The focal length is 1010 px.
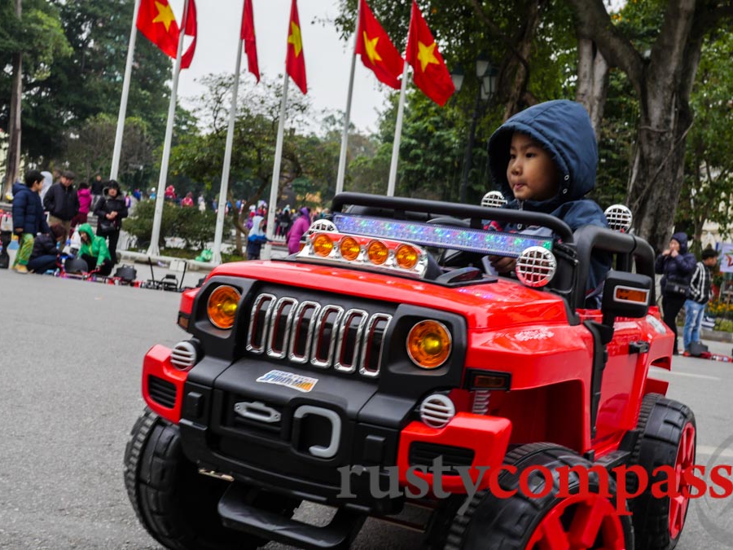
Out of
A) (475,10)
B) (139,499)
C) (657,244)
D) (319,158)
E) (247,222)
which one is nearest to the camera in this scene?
(139,499)

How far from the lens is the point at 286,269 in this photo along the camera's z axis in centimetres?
309

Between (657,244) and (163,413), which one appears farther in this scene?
(657,244)

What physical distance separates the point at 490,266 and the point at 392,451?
130 centimetres

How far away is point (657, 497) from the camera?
4.02m

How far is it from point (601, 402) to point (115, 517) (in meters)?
1.99

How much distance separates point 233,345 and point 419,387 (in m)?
0.60

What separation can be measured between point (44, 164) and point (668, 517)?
2775 inches

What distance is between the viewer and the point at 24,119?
209 feet

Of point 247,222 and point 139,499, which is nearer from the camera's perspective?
point 139,499

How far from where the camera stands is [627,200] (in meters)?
18.9

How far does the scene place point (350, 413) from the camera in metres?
2.68

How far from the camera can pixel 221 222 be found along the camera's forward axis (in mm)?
26671

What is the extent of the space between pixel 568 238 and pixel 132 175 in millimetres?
78000

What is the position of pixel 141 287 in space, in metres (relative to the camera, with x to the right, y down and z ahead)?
(-3.96, 0.21, 17.73)

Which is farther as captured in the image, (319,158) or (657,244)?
(319,158)

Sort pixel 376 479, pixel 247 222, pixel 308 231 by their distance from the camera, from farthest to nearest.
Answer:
pixel 247 222 → pixel 308 231 → pixel 376 479

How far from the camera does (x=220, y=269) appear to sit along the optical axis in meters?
3.19

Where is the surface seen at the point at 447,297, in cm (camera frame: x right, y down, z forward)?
(23, 6, 286)

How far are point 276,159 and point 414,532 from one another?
2354cm

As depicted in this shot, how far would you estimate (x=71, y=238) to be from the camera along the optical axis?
20382 millimetres

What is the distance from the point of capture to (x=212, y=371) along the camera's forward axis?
116 inches

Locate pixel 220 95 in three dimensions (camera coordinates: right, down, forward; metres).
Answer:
(-5.04, -6.17, 34.79)
